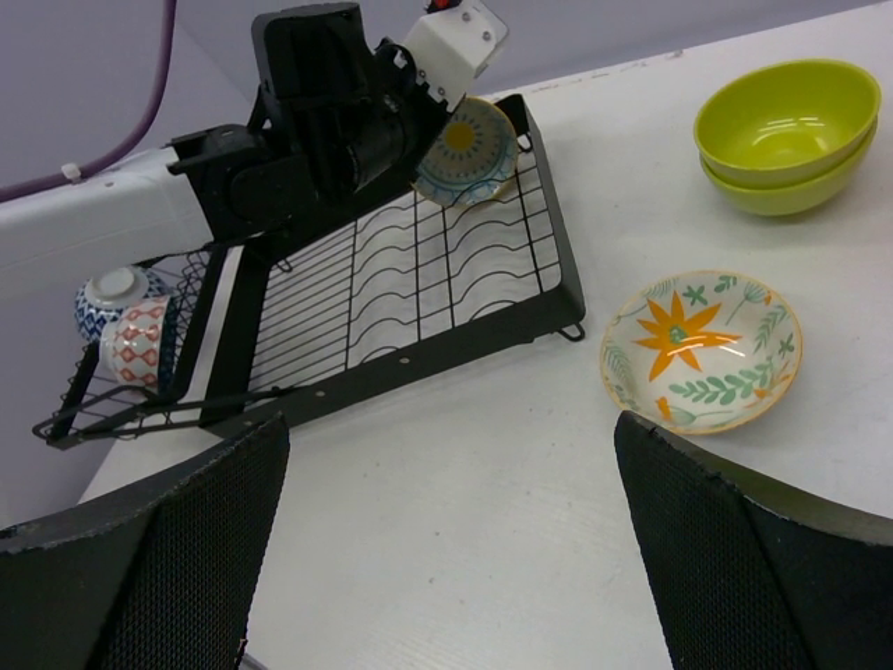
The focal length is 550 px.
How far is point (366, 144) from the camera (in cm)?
39.4
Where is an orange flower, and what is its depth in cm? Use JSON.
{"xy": [671, 334], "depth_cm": 39.9}
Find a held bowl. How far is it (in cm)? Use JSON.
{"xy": [468, 151], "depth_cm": 57.1}
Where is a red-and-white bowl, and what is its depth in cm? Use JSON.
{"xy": [138, 341], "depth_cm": 51.3}
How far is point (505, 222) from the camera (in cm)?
55.1
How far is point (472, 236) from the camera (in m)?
0.567
